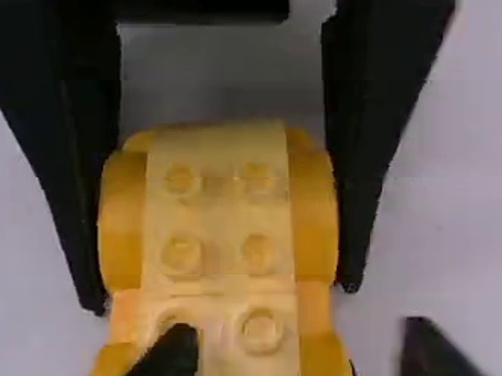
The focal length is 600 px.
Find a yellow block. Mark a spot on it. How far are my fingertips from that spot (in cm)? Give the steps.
Where the fingertips would meet: pixel (303, 354), depth: about 9.5 cm
Yellow block: pixel (217, 216), depth: about 12.7 cm
Ahead = object depth - fingertip depth = 12.7 - 9.5 = 3.2 cm
Right of the fingertips: about -1.8 cm
Down from the fingertips: about -1.8 cm
Distance = sqrt(ahead^2 + right^2 + down^2) = sqrt(3.2^2 + (-1.8)^2 + (-1.8)^2) = 4.1 cm
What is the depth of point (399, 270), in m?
0.17
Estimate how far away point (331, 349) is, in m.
0.12
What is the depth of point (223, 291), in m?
0.12
